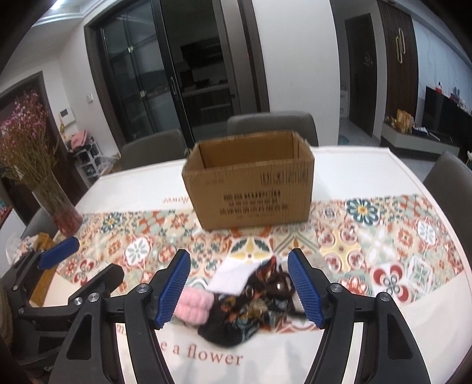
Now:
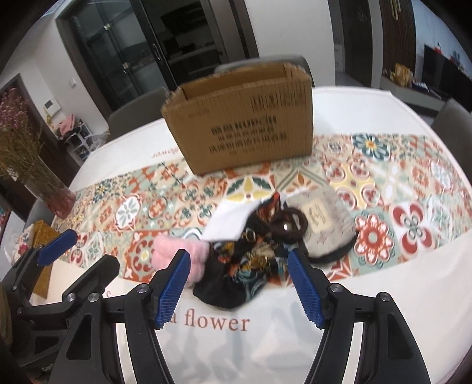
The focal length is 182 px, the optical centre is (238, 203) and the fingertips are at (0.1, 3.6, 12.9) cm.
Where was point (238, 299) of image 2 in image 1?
[235, 340]
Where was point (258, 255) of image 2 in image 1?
[254, 308]
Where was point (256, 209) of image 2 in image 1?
[256, 271]
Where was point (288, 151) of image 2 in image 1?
[287, 217]
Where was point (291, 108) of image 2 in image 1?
[294, 185]
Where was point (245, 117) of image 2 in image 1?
[254, 189]
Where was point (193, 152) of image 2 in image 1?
[204, 211]
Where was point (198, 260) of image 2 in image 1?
[205, 308]
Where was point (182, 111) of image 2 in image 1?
[200, 178]
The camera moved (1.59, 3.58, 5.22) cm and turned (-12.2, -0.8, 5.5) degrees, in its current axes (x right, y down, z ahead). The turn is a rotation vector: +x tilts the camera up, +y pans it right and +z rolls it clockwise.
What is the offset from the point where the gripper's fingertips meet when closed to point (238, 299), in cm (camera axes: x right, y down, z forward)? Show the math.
In image 1: (235, 340)
Lens distortion: too large to triangulate
Depth by eye: about 19.5 cm
Right of the camera: about -0.1 cm
Down from the camera: about 11.4 cm
From the fingertips = (right, down, depth) - fingertips = (-0.1, 11.4, 19.5) - (0.1, 3.6, 12.9) = (-0.2, 7.8, 6.6) cm
Between the fingers? no
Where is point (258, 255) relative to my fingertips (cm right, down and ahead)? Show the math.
In image 1: (254, 308)
Lens distortion: too large to triangulate
Depth by eye: about 19.9 cm
Right of the camera = (x - centre x) * depth / focal length = (258 - 238) * 19.9 / 182 = 2.2 cm
Down from the camera = (y - centre y) * depth / focal length = (255 - 203) * 19.9 / 182 = 5.7 cm
From the fingertips = (right, down, depth) - fingertips = (2.2, 5.7, 19.9) - (0.1, 3.6, 12.9) = (2.1, 2.1, 7.0) cm
Between the fingers? no
